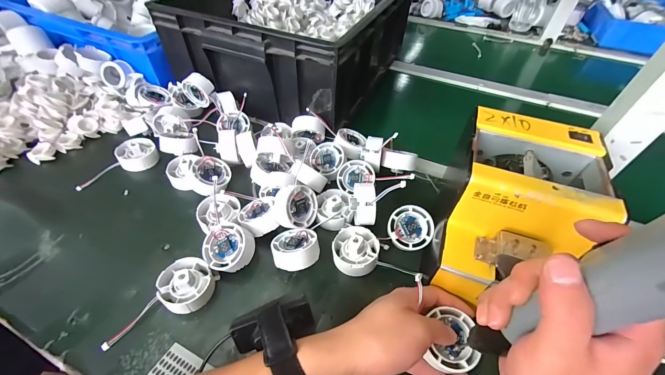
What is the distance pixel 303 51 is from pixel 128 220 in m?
0.350

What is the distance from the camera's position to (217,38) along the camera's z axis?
45.0 centimetres

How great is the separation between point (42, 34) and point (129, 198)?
1.480ft

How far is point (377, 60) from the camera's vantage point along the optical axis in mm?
666

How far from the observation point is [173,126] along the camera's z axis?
488 mm

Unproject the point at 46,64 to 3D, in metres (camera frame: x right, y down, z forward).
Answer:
(-0.548, -0.236, 0.563)

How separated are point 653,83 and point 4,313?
2.246 feet

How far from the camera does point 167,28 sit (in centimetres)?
49.3

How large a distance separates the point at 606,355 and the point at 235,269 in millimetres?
318

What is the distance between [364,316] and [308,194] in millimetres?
176

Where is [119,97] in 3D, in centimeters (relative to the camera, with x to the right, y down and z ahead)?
(-38.9, -16.3, 53.6)

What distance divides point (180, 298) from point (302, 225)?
15.4 centimetres

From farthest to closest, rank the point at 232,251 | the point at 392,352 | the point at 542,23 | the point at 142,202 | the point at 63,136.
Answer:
the point at 542,23 → the point at 63,136 → the point at 142,202 → the point at 232,251 → the point at 392,352

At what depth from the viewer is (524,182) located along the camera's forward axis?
0.850ft

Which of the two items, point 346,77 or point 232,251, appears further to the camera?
point 346,77

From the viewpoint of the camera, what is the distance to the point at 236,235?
13.42 inches

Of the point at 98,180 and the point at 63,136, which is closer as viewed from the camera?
the point at 98,180

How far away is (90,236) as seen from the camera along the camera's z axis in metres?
0.387

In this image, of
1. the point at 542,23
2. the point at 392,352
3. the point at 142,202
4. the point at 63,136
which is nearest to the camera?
the point at 392,352

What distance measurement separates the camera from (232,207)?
15.81 inches

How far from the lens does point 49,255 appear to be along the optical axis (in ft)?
1.201

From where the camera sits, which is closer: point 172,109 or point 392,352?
point 392,352

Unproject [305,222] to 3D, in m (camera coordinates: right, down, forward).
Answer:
(-0.035, 0.044, 0.374)
